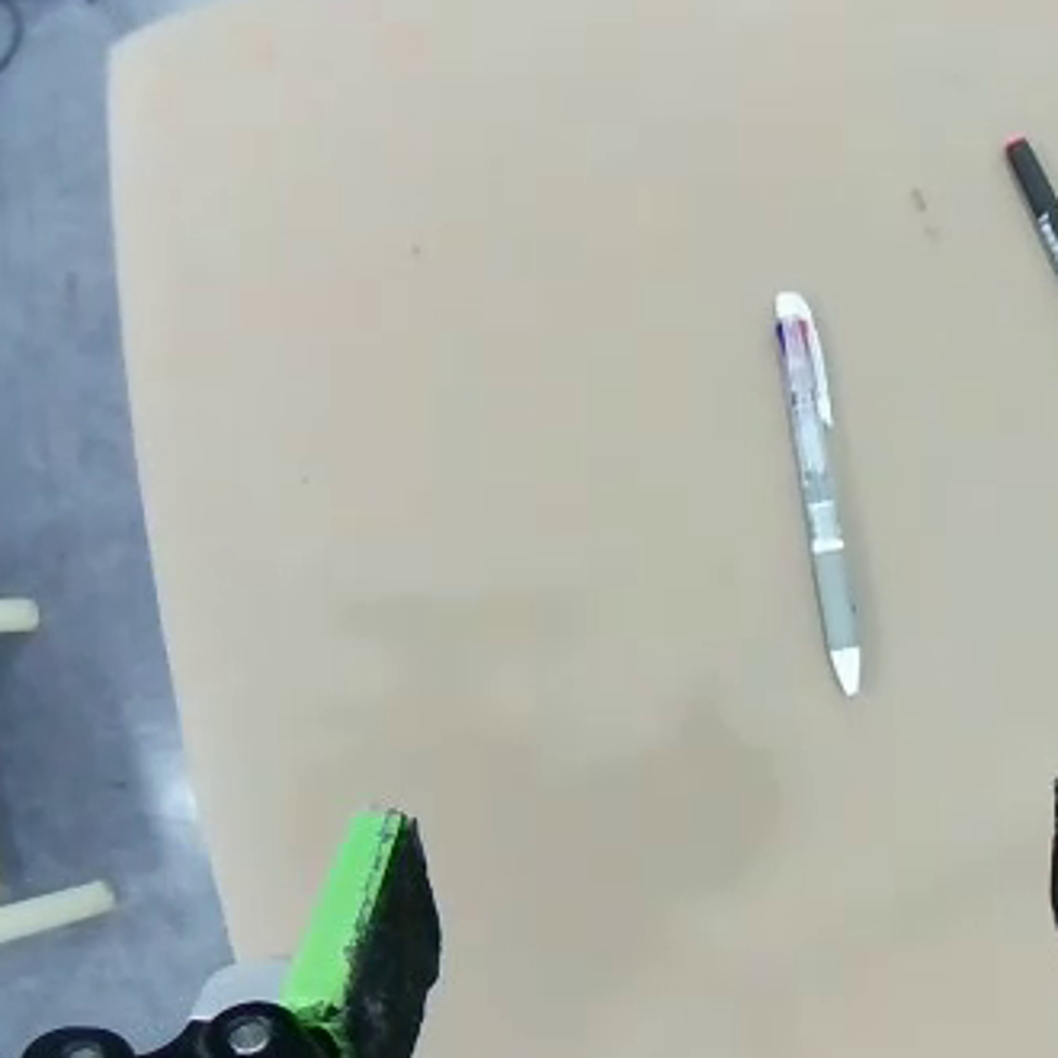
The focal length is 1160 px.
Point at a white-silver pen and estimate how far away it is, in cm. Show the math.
Position in the image: (799, 347)
Edges: (792, 294), (853, 694)
Apparent size = √((853 − 792)² + (694 − 294)²) = 405 px
Actual size ≈ 14.1 cm
Depth = focal length × actual size / apparent size = 1160 × 14.1 / 405 = 40.4 cm
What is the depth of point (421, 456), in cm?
41.8
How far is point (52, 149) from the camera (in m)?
1.43
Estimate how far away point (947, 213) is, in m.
0.41
